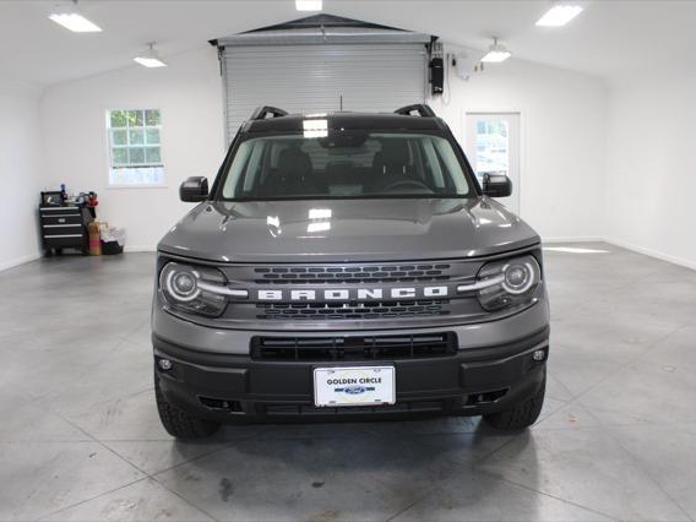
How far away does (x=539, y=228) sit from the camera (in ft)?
33.8

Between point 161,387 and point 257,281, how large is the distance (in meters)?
0.63

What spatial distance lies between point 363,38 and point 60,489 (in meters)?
8.89

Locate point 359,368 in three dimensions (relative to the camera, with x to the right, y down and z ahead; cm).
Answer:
(4, 34, 191)

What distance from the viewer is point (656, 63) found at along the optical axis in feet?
26.4

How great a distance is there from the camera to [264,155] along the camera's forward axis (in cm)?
308

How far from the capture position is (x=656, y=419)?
2849mm

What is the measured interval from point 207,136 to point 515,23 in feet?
16.9

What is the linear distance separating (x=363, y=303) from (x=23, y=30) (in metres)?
6.65

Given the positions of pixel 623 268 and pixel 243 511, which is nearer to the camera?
pixel 243 511

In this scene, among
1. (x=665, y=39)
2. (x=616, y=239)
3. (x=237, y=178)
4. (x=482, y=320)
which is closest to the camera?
(x=482, y=320)

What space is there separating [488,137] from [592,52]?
231 cm

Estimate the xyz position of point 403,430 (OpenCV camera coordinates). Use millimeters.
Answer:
(252, 766, 2736)

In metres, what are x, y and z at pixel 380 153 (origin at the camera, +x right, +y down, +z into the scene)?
(0.16, -0.54, 3.03)

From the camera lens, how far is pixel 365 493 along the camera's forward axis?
2.22 metres

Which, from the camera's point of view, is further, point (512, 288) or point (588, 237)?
point (588, 237)

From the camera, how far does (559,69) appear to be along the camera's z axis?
10.1 metres

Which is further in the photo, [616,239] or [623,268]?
[616,239]

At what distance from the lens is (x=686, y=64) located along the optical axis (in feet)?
24.0

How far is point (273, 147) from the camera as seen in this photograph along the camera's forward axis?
309 centimetres

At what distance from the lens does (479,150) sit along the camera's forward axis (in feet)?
33.9

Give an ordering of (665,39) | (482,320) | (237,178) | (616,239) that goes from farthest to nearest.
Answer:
(616,239), (665,39), (237,178), (482,320)

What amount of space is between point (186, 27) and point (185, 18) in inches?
18.2
